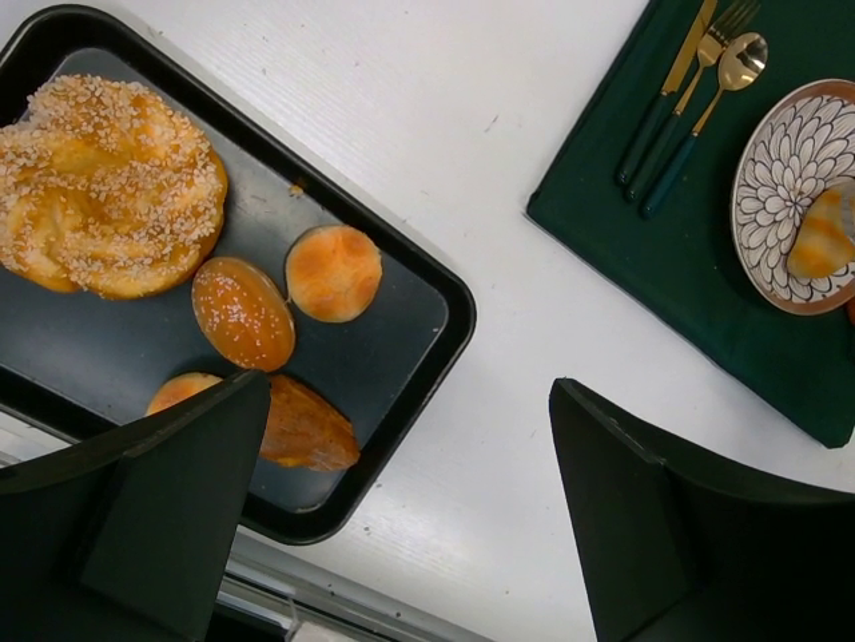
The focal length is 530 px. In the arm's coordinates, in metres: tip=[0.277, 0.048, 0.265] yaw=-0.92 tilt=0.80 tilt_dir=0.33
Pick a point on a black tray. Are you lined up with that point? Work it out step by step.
Black tray: at (402, 268)
Spot straight below the gripper: (319, 308)
Offset right in the image ≈ 0.067 m
Offset up in the image ≈ 0.027 m
Image right, in the arm's axes = (cos(yaw), sin(yaw)) = (cos(-0.92), sin(-0.92)) = (0.606, -0.796)
Image up, in the arm's axes = (-sin(yaw), cos(yaw)) = (0.796, 0.606)
Move = offset right × image right + offset up × image up = 0.067 × (0.606, -0.796) + 0.027 × (0.796, 0.606) = (0.062, -0.037) m
New position = tip + move = (0.277, 0.048) + (0.062, -0.037) = (0.339, 0.011) m
Distance to move = √(0.062² + (-0.037)²) = 0.072 m
Lined up (within 0.02 m)? 0.072 ≥ 0.02, so no
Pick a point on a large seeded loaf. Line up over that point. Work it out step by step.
Large seeded loaf: at (108, 187)
Spot straight below the gripper: (319, 308)
Offset right in the image ≈ -0.121 m
Offset up in the image ≈ 0.074 m
Image right, in the arm's axes = (cos(yaw), sin(yaw)) = (cos(-0.92), sin(-0.92)) = (0.606, -0.796)
Image up, in the arm's axes = (-sin(yaw), cos(yaw)) = (0.796, 0.606)
Move = offset right × image right + offset up × image up = -0.121 × (0.606, -0.796) + 0.074 × (0.796, 0.606) = (-0.014, 0.141) m
New position = tip + move = (0.277, 0.048) + (-0.014, 0.141) = (0.263, 0.189) m
Distance to move = √((-0.014)² + 0.141²) = 0.142 m
Lined up before the move (within 0.02 m)? 0.142 ≥ 0.02, so no
